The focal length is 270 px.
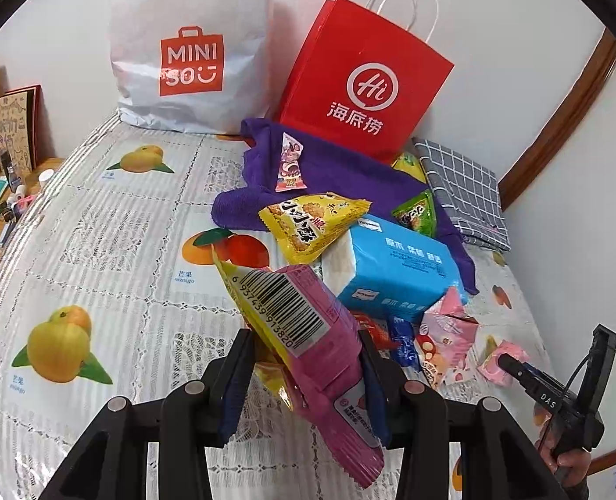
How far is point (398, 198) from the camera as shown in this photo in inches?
17.87

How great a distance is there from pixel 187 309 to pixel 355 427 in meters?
0.153

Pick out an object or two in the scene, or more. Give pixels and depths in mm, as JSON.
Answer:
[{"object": "red paper bag", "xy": [365, 77], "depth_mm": 347}, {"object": "yellow packet", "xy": [313, 226], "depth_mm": 220}, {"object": "blue tissue pack", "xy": [396, 266], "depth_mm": 230}, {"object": "barcode", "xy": [304, 331], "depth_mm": 92}, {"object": "white MINISO bag", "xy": [190, 51], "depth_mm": 256}]

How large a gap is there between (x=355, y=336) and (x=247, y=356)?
0.042 meters

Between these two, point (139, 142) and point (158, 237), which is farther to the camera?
point (139, 142)

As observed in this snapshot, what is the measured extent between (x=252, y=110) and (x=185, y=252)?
25.9 cm

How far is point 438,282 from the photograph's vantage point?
24.4 centimetres

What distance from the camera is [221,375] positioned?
7.6 centimetres

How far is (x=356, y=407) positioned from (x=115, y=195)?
0.286 m

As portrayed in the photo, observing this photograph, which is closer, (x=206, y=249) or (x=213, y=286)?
(x=213, y=286)

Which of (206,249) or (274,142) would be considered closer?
(206,249)

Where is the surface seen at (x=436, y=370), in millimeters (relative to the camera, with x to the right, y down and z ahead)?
(125, 114, 220)

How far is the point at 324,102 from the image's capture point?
381mm

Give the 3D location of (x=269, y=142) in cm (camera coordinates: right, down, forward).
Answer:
(-5.3, -15.1, 35.6)

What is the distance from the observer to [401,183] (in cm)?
47.4

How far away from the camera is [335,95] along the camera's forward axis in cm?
37.1

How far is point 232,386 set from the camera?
0.074 meters

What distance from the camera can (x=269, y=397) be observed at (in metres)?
0.167
